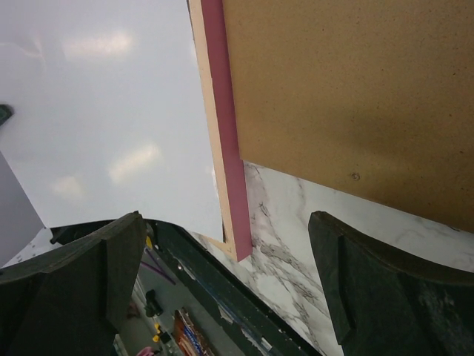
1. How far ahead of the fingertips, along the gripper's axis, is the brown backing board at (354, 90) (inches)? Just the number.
1.8
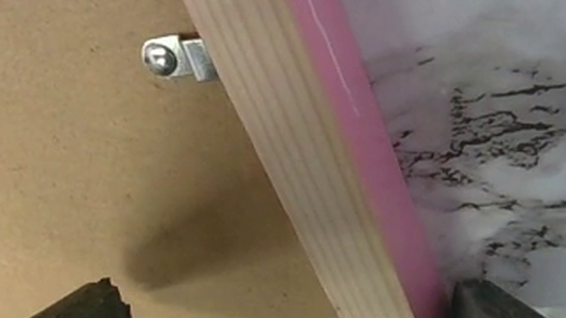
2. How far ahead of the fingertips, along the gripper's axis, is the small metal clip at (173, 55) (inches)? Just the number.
0.8
